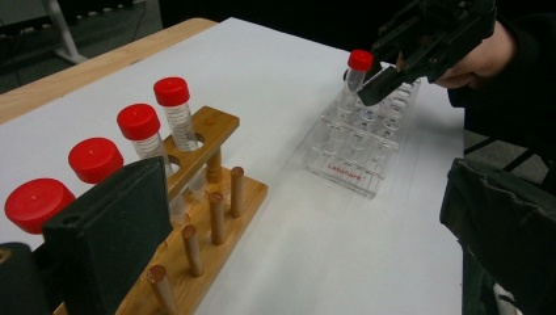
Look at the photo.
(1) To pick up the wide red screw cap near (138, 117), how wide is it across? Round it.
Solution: It's about 2 cm across.
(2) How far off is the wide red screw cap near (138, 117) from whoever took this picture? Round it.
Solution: Approximately 15 cm.
